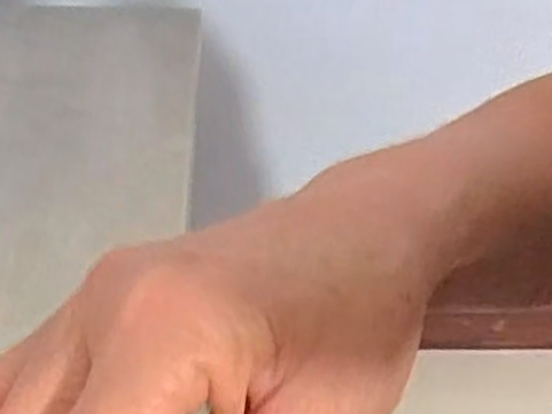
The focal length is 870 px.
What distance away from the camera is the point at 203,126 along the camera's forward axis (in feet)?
3.25

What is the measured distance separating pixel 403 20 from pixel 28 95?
1.633ft

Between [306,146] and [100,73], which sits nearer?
[100,73]

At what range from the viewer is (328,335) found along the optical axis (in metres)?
0.20

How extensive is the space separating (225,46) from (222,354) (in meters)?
0.76

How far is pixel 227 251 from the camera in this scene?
202 millimetres

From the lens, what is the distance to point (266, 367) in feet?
0.65

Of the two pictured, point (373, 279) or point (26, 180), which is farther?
point (26, 180)

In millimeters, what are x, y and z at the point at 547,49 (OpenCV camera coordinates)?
(292, -169, 920)

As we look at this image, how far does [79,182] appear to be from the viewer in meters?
0.43

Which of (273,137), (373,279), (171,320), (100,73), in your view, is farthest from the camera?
(273,137)

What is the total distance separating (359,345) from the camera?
19.9 cm

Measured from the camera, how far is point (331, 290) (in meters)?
0.20

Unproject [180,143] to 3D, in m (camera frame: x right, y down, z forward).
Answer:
(-0.050, -0.033, 0.451)

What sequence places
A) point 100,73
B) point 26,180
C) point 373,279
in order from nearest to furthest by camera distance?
point 373,279 → point 26,180 → point 100,73

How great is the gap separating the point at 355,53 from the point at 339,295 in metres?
0.74

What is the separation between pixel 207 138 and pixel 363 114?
0.594 ft

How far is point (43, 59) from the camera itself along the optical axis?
1.608 ft

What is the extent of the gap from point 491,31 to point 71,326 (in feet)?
2.52

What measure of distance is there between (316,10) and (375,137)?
20.3cm

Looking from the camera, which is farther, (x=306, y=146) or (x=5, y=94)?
(x=306, y=146)

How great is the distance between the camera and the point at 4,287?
378mm

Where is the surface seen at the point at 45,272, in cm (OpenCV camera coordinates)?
(-10.2, 2.9, 38.7)
